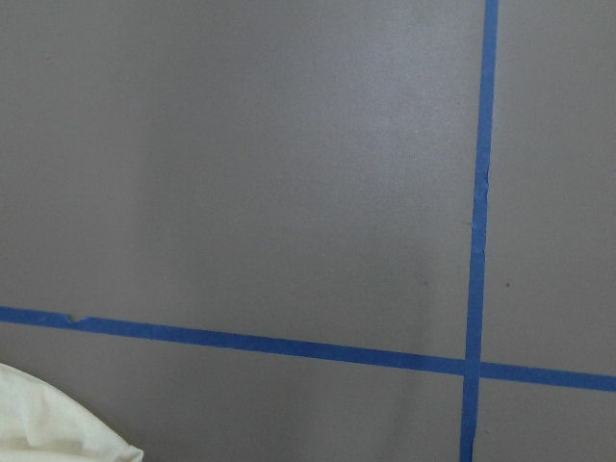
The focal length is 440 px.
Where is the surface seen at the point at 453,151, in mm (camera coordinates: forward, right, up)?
(316, 103, 55)

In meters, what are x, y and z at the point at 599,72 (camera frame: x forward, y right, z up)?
(0.327, 0.214, 0.116)

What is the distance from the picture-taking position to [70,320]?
11.65 inches

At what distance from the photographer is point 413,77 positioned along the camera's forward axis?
0.326m

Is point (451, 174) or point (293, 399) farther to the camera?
point (451, 174)

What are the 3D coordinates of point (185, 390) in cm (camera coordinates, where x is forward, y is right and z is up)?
(28.9, -8.0, -10.4)

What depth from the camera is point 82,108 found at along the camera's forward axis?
0.322 metres

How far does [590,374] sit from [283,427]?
203 mm

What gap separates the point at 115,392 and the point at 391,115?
265 millimetres

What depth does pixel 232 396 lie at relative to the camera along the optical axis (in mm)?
288

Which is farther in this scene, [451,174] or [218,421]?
[451,174]

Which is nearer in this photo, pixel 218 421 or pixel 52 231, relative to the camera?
pixel 218 421

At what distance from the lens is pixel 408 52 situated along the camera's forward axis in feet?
1.082

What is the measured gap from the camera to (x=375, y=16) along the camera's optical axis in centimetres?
33.5

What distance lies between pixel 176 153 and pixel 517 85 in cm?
25.2

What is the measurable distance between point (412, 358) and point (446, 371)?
0.076 ft

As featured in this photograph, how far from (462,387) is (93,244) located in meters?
0.264

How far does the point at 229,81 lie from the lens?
0.325 m

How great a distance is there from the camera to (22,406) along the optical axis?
11.04 inches

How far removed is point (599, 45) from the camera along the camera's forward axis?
1.085 ft

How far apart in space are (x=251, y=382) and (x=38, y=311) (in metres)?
0.150
